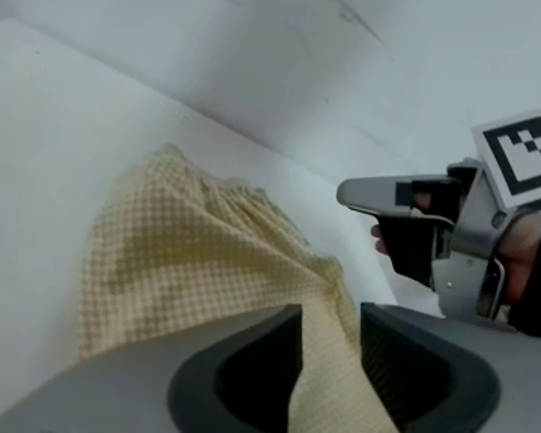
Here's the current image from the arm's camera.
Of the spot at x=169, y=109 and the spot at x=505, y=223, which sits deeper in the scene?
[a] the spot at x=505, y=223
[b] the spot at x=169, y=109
[b]
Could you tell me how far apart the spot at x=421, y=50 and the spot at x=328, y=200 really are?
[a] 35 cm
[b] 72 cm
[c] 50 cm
[a]
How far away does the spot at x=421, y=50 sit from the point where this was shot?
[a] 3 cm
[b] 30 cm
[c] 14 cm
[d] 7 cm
[b]
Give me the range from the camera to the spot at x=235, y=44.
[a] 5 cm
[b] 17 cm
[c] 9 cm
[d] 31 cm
[d]
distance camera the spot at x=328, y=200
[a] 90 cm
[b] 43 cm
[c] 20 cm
[b]
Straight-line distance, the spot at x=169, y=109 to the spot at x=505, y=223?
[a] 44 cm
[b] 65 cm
[a]
